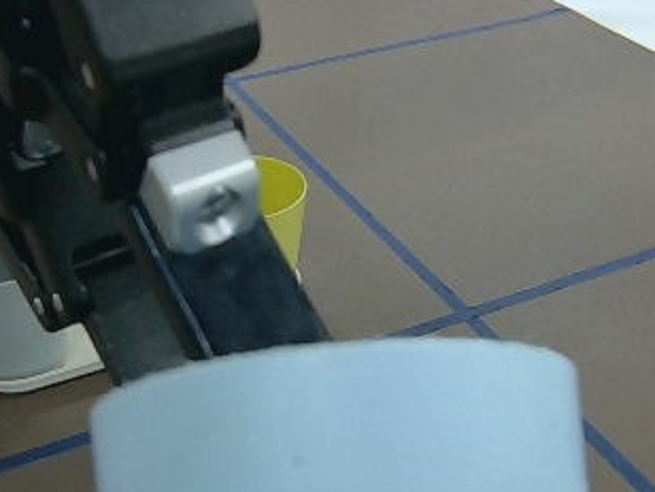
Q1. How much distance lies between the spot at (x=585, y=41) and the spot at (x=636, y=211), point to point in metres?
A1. Roughly 0.33 meters

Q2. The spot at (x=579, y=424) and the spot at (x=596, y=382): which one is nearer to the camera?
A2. The spot at (x=579, y=424)

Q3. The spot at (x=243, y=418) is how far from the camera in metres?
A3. Roughly 0.12 meters

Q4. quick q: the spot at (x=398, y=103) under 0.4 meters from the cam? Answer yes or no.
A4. No

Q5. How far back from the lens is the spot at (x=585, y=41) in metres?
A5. Roughly 1.01 meters

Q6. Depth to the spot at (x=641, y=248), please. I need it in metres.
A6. Roughly 0.71 meters

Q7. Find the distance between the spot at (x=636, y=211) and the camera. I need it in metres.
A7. Roughly 0.75 meters

